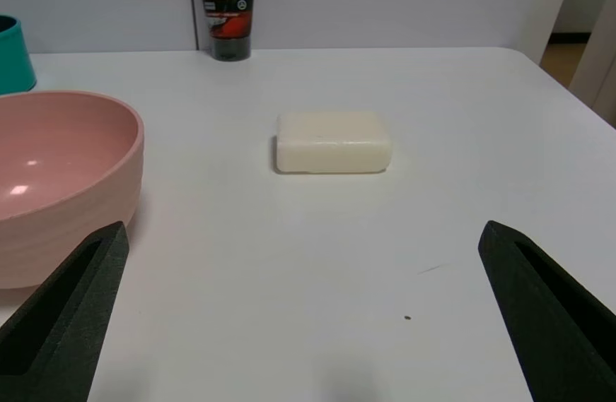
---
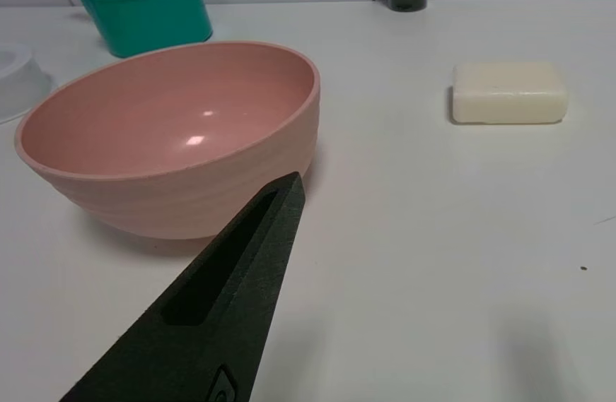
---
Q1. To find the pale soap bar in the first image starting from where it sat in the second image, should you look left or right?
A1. Left

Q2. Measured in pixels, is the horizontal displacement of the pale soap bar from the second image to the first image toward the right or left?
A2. Left

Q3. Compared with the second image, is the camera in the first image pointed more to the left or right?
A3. Right

